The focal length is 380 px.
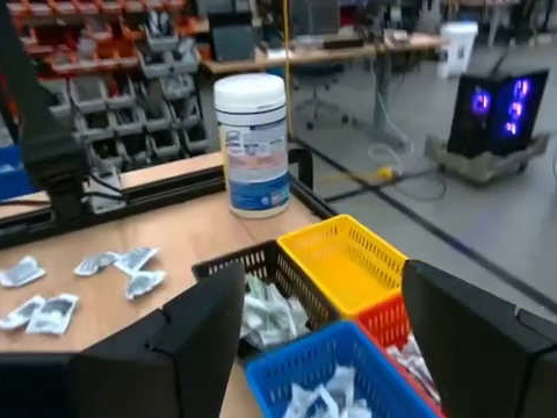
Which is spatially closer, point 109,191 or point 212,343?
point 212,343

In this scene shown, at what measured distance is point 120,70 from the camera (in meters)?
2.227

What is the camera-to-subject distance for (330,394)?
328 mm

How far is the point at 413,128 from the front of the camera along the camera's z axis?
137.95 inches

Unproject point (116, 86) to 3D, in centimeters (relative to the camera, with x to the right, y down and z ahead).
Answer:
(-97.2, -73.5, 226.3)

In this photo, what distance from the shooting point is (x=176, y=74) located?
2318 mm

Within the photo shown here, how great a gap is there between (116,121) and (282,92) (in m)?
2.034

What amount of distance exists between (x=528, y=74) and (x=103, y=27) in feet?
8.639

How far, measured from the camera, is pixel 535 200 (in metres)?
2.303

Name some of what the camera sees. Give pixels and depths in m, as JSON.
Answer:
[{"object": "white-lidded jar", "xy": [255, 144], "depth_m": 0.570}]

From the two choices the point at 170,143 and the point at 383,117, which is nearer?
the point at 170,143

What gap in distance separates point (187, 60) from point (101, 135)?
68.9 cm

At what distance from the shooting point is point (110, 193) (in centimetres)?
70.6

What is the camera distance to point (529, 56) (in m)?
4.992

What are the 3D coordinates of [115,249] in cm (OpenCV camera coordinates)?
(-25.7, 6.3, 59.3)

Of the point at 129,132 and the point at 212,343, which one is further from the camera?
the point at 129,132

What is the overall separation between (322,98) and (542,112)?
223.9 centimetres

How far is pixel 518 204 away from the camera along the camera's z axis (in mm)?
2281
